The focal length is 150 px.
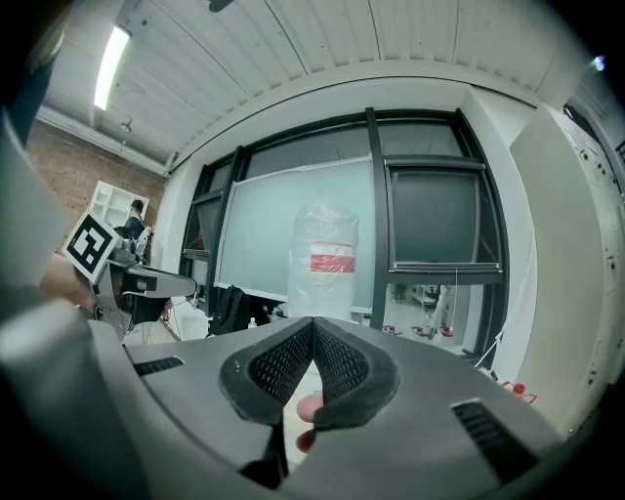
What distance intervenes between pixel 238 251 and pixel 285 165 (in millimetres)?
1063

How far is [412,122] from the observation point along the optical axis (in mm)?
1059

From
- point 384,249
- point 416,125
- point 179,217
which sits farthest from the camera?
point 179,217

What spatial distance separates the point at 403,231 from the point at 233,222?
168.3 centimetres

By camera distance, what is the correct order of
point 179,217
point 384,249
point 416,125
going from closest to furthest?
point 384,249 → point 416,125 → point 179,217

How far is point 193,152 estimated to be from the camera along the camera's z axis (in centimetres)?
180.6

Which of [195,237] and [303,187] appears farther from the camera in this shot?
[195,237]

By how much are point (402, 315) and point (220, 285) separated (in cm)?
181.5

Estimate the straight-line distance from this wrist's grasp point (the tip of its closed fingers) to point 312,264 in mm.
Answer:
381

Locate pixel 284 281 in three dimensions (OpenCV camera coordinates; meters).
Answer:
(-0.246, 0.319, 1.226)

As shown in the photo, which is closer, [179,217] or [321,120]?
[321,120]

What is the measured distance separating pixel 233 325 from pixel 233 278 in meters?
0.541

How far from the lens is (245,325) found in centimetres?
114.1

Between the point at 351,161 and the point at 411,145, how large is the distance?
0.605 metres

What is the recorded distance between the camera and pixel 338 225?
48.6cm

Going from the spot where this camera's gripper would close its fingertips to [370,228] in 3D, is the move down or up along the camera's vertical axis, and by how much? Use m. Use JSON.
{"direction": "up", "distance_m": 0.173}

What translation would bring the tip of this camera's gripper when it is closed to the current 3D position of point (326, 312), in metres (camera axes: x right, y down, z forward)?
(0.050, 0.170, 0.353)

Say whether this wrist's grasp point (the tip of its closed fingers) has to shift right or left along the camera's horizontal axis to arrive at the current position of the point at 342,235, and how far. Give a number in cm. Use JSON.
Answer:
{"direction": "right", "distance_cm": 10.3}

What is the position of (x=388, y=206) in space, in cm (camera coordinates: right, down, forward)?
(51.7, -26.2, 94.5)

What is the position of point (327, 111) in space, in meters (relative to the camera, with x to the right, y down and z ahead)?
(0.145, -1.364, 1.217)

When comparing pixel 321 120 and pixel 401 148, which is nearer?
pixel 401 148

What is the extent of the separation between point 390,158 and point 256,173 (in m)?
1.495

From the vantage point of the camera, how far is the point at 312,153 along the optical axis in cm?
140.5

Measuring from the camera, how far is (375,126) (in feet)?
3.432

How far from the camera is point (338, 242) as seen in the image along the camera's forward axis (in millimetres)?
487

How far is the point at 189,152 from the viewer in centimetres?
180.3

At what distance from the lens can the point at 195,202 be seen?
1906 mm
